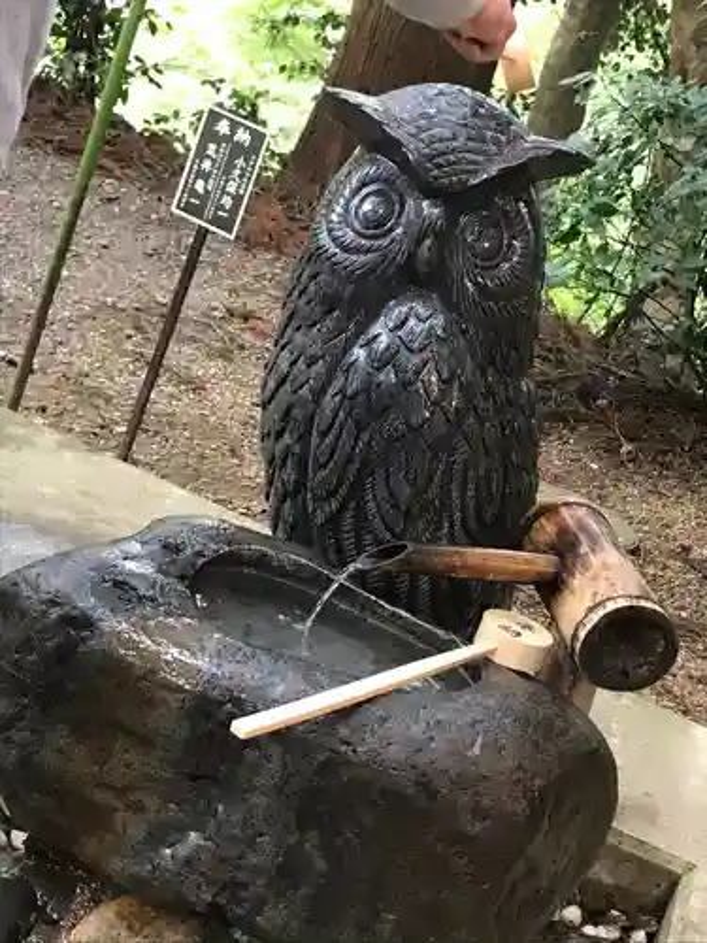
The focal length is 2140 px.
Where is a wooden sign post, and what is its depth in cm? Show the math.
Position in the image: (212, 212)
Opposite edges: (125, 461), (238, 117)
Size in pixels = sqrt((238 - 125)**2 + (461 - 117)**2) = 362 px
Physical size ~ 60.3 cm
Distance = focal length * physical size / size in pixels = 2140 * 60.3 / 362 = 356.5 cm
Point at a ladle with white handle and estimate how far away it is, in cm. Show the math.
Position in the image: (487, 644)
Opposite edges: (230, 730), (547, 632)
Size in pixels = sqrt((547 - 230)**2 + (730 - 632)**2) = 332 px
Physical size ~ 35.0 cm
Distance = focal length * physical size / size in pixels = 2140 * 35.0 / 332 = 225.6 cm
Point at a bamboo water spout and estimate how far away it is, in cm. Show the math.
Position in the image: (602, 600)
Opposite edges: (549, 504), (647, 685)
Size in pixels = sqrt((647 - 549)**2 + (685 - 504)**2) = 206 px
Physical size ~ 21.9 cm
Distance = focal length * physical size / size in pixels = 2140 * 21.9 / 206 = 227.5 cm
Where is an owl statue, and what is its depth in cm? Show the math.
Position in the image: (413, 346)
Opposite edges: (387, 598), (447, 85)
Size in pixels = sqrt((447 - 387)**2 + (598 - 85)**2) = 516 px
Physical size ~ 57.8 cm
Distance = focal length * physical size / size in pixels = 2140 * 57.8 / 516 = 239.7 cm
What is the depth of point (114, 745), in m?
2.170
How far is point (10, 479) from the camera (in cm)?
347.0
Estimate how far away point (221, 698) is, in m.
2.144
